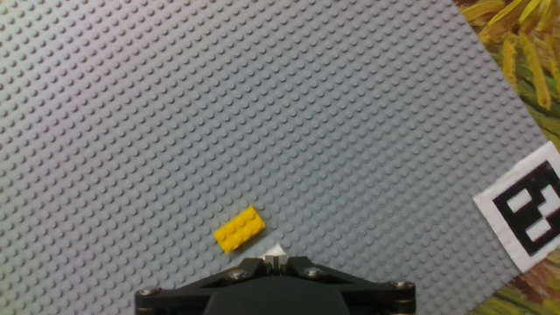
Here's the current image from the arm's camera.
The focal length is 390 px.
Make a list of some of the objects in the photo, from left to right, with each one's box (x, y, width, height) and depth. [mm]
- gray lego baseplate: [0, 0, 545, 315], 271 mm
- yellow lego brick: [214, 206, 51, 48], 267 mm

